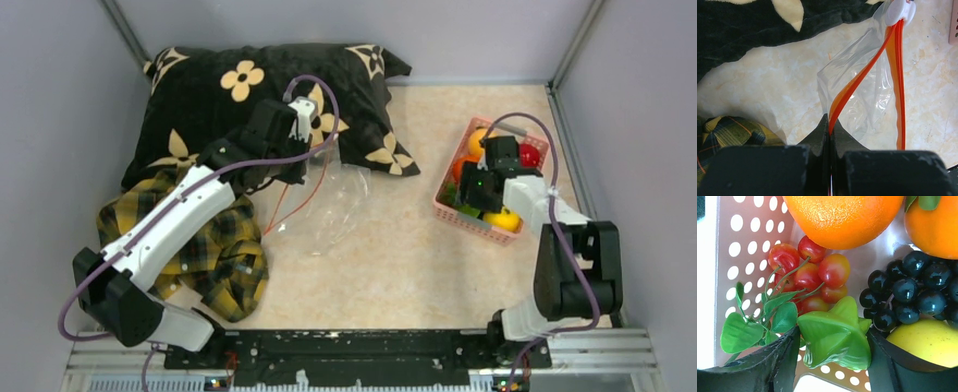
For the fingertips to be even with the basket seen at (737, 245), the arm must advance 13 mm.
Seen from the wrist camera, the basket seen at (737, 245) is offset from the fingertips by 56 mm to the left.
